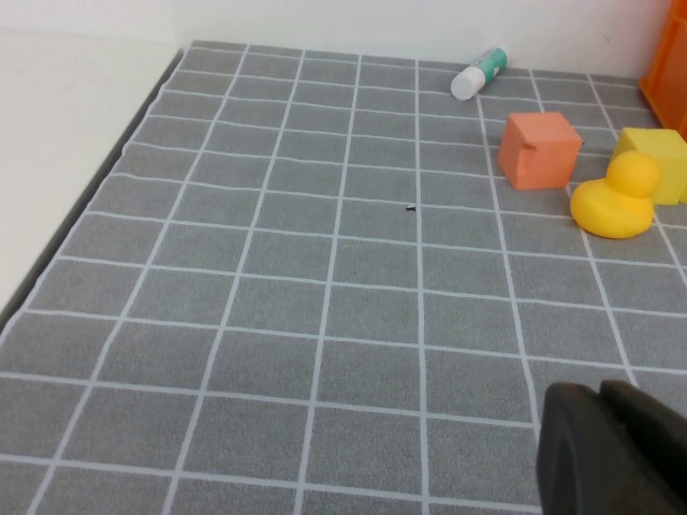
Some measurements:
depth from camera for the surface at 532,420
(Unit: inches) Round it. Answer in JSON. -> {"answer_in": 11}
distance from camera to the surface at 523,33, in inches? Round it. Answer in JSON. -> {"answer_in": 22}
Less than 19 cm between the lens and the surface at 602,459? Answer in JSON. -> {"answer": true}
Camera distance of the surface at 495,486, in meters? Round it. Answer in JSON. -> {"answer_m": 0.26}
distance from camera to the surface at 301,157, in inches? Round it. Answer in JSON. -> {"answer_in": 18}
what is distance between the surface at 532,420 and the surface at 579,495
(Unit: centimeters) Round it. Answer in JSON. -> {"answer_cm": 22}
